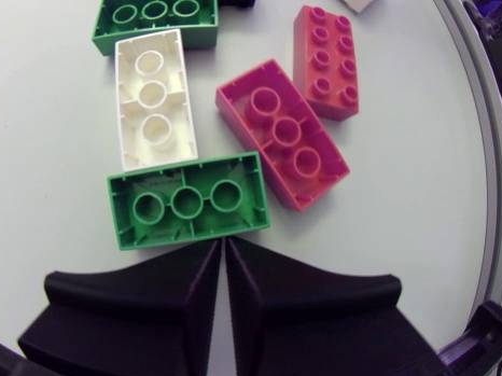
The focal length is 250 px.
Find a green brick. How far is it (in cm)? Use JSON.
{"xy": [193, 200], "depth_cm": 10.9}
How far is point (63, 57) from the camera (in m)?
0.116
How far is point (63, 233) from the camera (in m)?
0.111
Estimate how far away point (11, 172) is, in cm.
11.0
